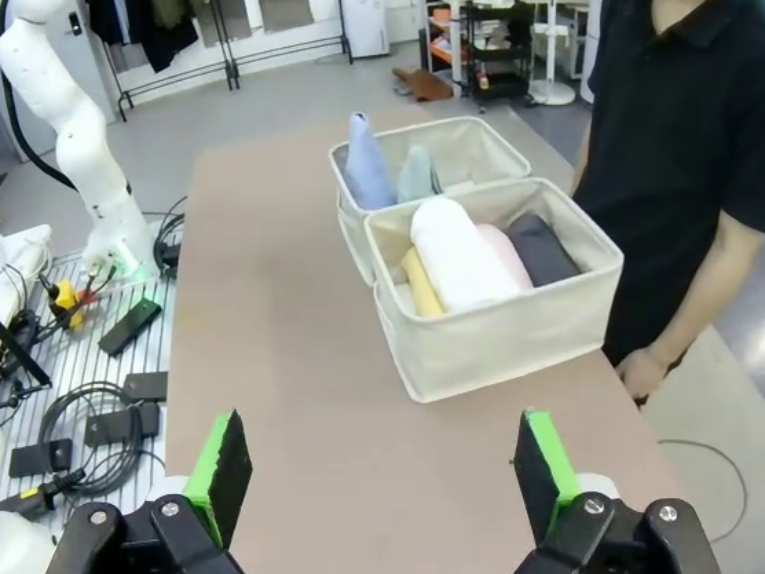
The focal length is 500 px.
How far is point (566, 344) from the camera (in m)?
0.606
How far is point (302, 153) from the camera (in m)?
1.109
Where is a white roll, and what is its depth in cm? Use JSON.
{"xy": [471, 280], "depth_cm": 56.3}
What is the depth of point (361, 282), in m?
0.780
